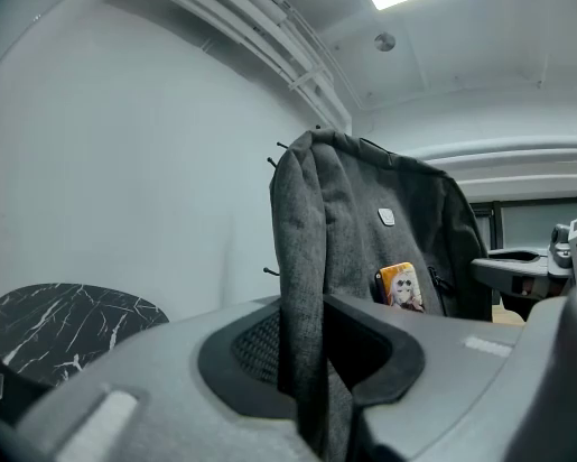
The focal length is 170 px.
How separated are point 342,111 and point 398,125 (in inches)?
28.48

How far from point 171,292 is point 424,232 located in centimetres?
131.0

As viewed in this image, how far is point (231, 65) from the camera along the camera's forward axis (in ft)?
3.630

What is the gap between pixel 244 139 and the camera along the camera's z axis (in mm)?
1327

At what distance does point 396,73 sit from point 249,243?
2593 millimetres

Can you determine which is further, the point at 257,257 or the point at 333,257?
the point at 257,257

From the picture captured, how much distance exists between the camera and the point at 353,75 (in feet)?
4.991

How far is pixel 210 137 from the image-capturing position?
3.655 feet

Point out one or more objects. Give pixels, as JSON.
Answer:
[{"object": "fabric", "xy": [313, 400]}]

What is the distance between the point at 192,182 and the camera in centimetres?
106.9

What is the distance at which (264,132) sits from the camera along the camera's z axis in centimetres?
146.7

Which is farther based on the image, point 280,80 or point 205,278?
point 280,80

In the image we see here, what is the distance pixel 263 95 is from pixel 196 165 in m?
1.034

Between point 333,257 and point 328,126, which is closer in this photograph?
point 333,257

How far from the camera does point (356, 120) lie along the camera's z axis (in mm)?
1932

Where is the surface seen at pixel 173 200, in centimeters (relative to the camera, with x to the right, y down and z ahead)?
(-75.3, -18.4, 99.0)

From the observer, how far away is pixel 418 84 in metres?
1.302

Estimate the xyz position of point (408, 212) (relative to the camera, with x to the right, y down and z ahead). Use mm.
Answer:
(144, -20, 173)
